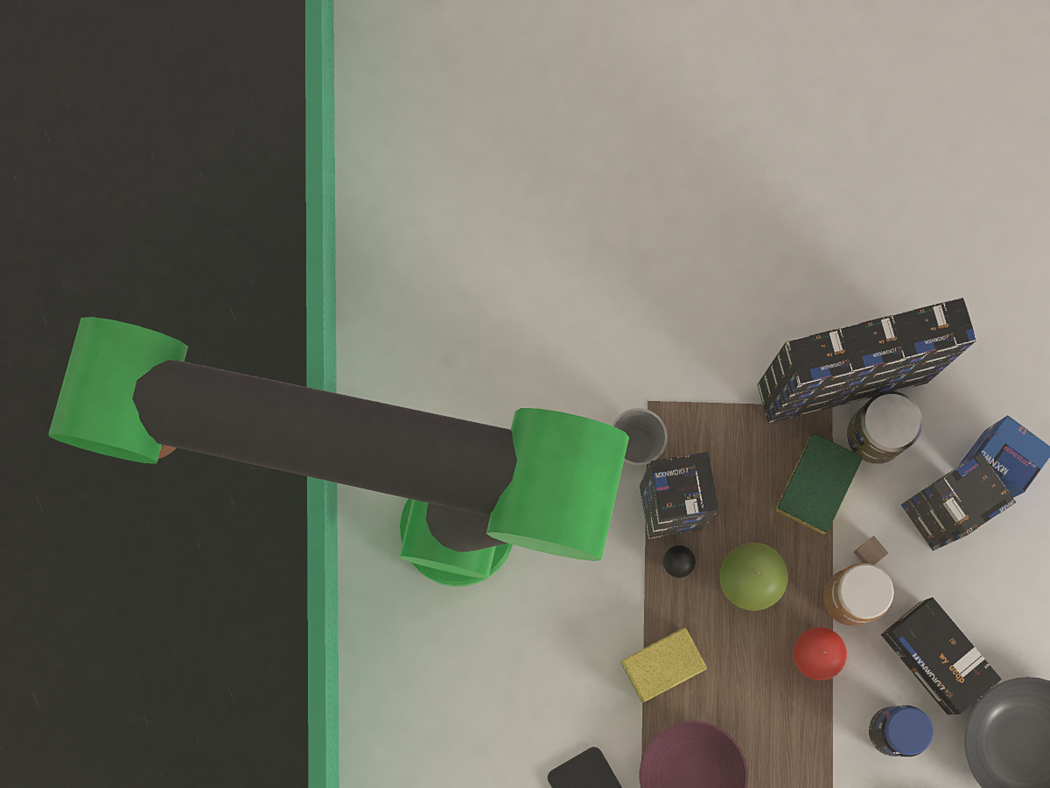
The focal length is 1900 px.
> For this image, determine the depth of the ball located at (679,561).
about 2.32 metres
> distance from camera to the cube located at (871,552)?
about 2.34 metres
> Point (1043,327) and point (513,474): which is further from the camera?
point (1043,327)
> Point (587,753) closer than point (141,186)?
yes
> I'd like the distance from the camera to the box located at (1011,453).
about 2.27 metres
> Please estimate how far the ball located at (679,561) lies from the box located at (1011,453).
about 0.42 metres
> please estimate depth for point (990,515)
about 2.18 metres
